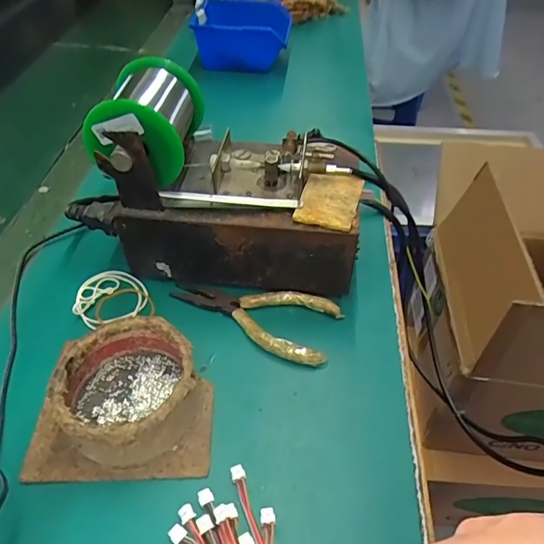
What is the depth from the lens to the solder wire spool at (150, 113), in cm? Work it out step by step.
Edge pixels: (168, 59), (122, 171)
Actual span parallel to the image plane ≈ 8.9 cm
Apparent span = √((168 − 122)² + (171 − 59)²) = 121 px
Focal length ≈ 470 px
Depth = focal length × actual span ÷ apparent span = 470 × 8.9 ÷ 121 = 34.6 cm
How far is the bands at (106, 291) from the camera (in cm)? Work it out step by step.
Edge pixels: (71, 309), (146, 288)
Actual span parallel to the image plane ≈ 6.2 cm
Apparent span = √((146 − 71)² + (309 − 288)²) = 78 px
Depth = focal length × actual span ÷ apparent span = 470 × 6.2 ÷ 78 = 37.4 cm
